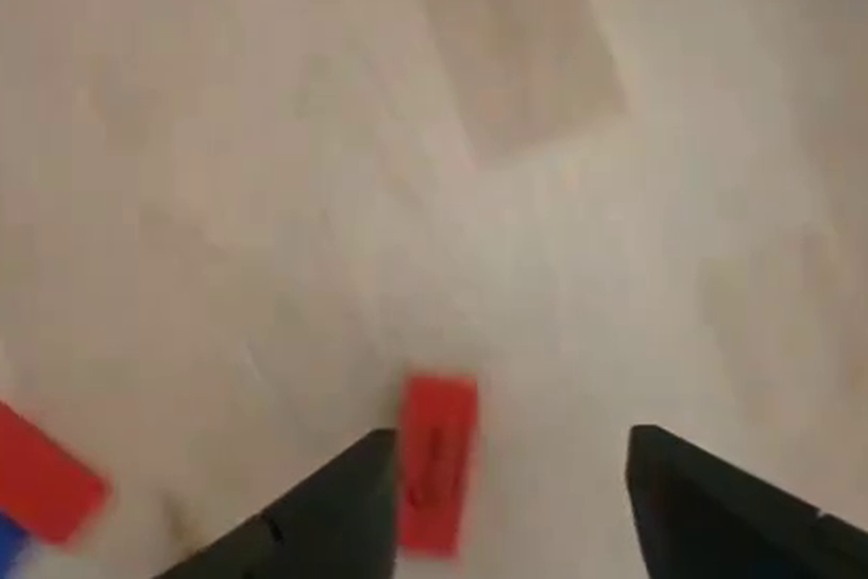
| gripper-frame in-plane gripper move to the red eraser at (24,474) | 12.3 cm left, 4.2 cm down. |
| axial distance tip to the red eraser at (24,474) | 6.1 cm. |
